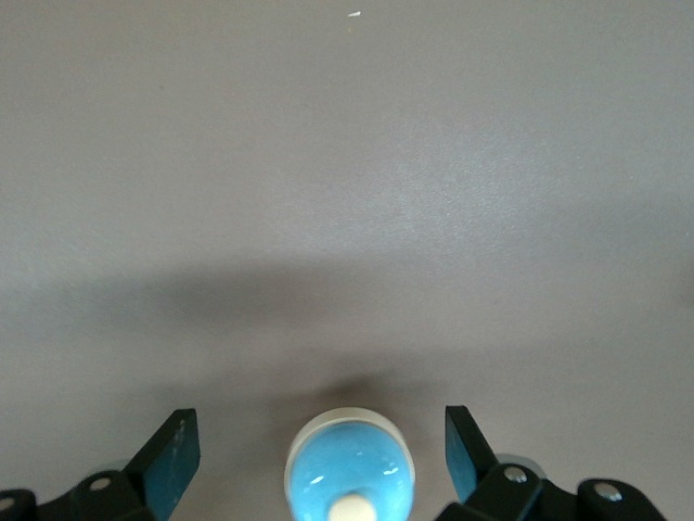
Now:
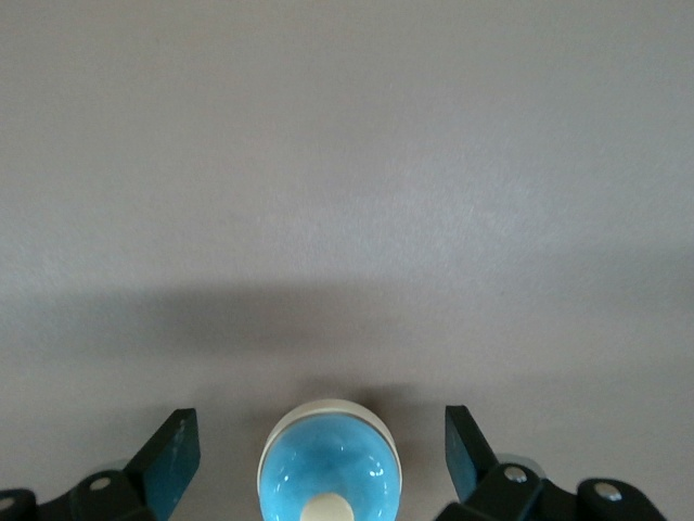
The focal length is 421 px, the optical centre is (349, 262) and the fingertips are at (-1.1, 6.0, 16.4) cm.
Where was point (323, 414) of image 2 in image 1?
[340, 423]
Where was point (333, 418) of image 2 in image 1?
[349, 426]
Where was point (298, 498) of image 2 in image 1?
[325, 500]
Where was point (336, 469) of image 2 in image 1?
[356, 472]
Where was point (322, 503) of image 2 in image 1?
[346, 503]
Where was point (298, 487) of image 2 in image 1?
[324, 490]
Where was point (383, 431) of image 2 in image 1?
[393, 432]
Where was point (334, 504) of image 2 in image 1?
[357, 503]
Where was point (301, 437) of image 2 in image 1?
[323, 446]
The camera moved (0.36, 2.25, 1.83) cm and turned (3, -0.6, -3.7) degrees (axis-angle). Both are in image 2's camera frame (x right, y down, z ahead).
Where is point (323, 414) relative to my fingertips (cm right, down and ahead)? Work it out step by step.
In image 1: (340, 423)
Lens distortion: small
With the camera's turn undone = (340, 423) rotated by (-3, 0.6, 3.7) degrees = (333, 448)
Parallax in y = 448 − 414 = 34 px
Pixels from centre = 448 − 262 = 186 px
Depth = (focal length × move down − pixels from centre × move ahead) ÷ parallax = (421 × 2.25 − 186 × 1.83) ÷ 34 = (947.25 − 340.38) ÷ 34 = 606.87 ÷ 34 = 17.8 cm
Right of the camera = (x − centre x) × depth ÷ focal length = (323 − 349) × 17.8 ÷ 421 = -1.1 cm
Down from the camera = (y − centre y) × depth ÷ focal length = (414 − 262) × 17.8 ÷ 421 = 6.4 cm
From the fingertips = (right, down, depth) − fingertips = (-1.1, 6.4, 17.8) − (-1.1, 6.0, 16.4) = (0.0, 0.4, 1.4) cm
Is that point where the fingertips would close? maybe
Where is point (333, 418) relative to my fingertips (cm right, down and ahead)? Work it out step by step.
In image 1: (349, 426)
Lens distortion: small
With the camera's turn undone = (349, 426) rotated by (-3, 0.6, 3.7) degrees = (342, 452)
Parallax in y = 452 − 418 = 34 px
Pixels from centre = 452 − 262 = 190 px
Depth = (focal length × move down − pixels from centre × move ahead) ÷ parallax = (421 × 2.25 − 190 × 1.83) ÷ 34 = (947.25 − 347.7) ÷ 34 = 599.55 ÷ 34 = 17.6 cm
Right of the camera = (x − centre x) × depth ÷ focal length = (333 − 349) × 17.6 ÷ 421 = -0.7 cm
Down from the camera = (y − centre y) × depth ÷ focal length = (418 − 262) × 17.6 ÷ 421 = 6.5 cm
From the fingertips = (right, down, depth) − fingertips = (-0.7, 6.5, 17.6) − (-1.1, 6.0, 16.4) = (0.4, 0.5, 1.2) cm
Is that point where the fingertips would close? maybe
